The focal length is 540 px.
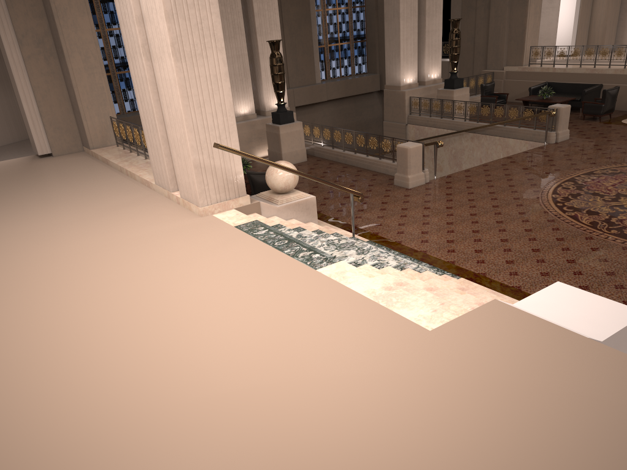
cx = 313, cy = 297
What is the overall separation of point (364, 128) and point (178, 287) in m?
21.4

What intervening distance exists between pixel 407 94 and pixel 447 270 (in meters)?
10.8

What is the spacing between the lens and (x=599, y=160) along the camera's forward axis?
1136 cm

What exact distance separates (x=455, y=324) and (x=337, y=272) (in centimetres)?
145

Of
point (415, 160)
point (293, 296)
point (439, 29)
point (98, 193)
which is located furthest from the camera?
point (439, 29)

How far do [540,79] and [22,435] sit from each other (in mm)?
18646

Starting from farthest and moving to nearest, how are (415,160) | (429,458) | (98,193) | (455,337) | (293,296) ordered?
(415,160) > (98,193) > (293,296) > (455,337) > (429,458)

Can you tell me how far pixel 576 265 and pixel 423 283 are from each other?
2855mm

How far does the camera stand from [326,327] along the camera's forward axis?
4.37m

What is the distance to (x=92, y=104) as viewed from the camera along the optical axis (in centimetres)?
1117

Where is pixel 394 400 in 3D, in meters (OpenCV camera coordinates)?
(0.52, 0.67, 3.49)

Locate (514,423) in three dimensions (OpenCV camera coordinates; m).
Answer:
(1.20, 0.75, 3.21)

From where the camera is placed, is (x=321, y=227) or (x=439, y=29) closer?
(x=321, y=227)

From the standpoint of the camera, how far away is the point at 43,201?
338 inches

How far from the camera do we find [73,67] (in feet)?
35.3

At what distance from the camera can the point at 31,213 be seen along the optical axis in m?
8.00

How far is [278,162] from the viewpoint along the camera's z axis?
7.98 meters

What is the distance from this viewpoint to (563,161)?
11547 millimetres

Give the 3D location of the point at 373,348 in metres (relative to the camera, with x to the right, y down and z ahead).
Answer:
(0.45, 0.39, 4.05)

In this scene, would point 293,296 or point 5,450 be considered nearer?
point 5,450

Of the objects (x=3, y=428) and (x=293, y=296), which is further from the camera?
(x=293, y=296)

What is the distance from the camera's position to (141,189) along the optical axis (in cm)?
871

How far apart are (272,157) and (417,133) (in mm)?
5337
